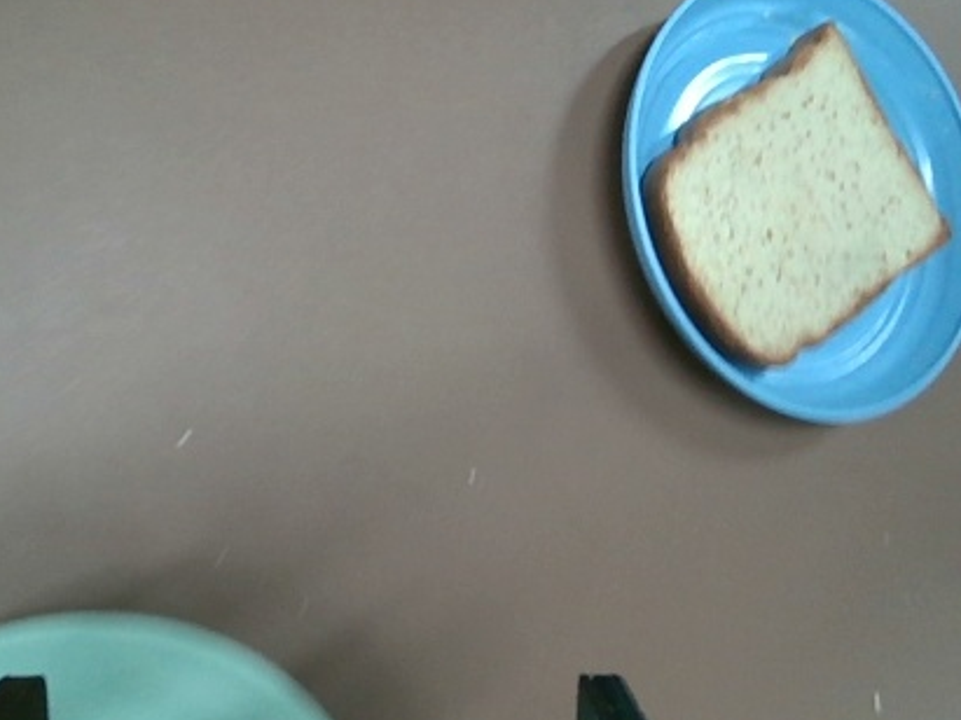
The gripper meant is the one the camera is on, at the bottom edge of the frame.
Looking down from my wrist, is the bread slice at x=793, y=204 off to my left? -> no
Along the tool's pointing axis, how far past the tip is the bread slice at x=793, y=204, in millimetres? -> It's 216 millimetres.
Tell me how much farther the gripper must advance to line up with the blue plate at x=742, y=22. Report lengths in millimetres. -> 260 millimetres or so.
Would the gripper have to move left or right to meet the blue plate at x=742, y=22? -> Easy: right.
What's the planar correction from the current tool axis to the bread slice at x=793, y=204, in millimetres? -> It's 183 millimetres to the right and 105 millimetres up.
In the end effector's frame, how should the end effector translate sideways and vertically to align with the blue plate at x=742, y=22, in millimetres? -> In the tool frame, pointing the fingers straight at the blue plate at x=742, y=22 calls for a shift of 177 millimetres to the right and 190 millimetres up.
